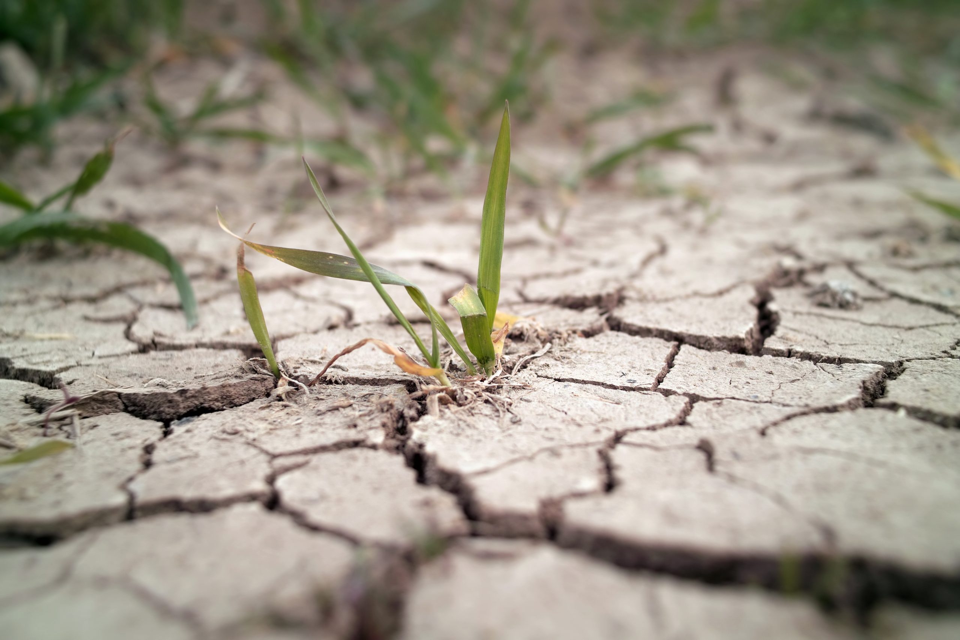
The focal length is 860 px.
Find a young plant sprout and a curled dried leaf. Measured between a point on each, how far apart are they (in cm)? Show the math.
Young plant sprout: pixel (378, 276), depth ≈ 28.8 cm
Curled dried leaf: pixel (398, 361), depth ≈ 27.8 cm
Offset across the image ≈ 2.9 cm
Depth offset = 28.8 − 27.8 = 1.0 cm
Total distance = √(offset across the image² + depth offset²) = √(2.9² + 1.0²) = 3.1 cm
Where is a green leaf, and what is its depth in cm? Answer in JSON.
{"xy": [353, 273], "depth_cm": 28.5}
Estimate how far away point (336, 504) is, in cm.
23.6
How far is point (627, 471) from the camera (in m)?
0.24
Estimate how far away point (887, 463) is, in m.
0.24
